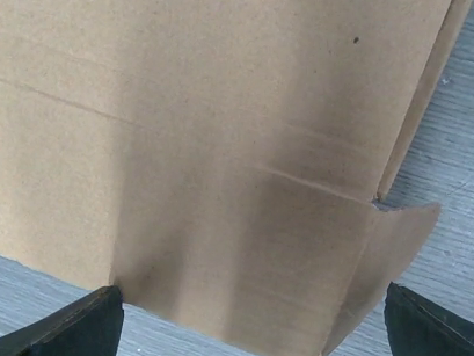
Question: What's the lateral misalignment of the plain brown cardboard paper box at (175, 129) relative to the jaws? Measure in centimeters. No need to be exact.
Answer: Estimate: 2 cm to the left.

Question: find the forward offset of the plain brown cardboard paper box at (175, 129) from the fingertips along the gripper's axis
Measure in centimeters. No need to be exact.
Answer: I'd say 2 cm.

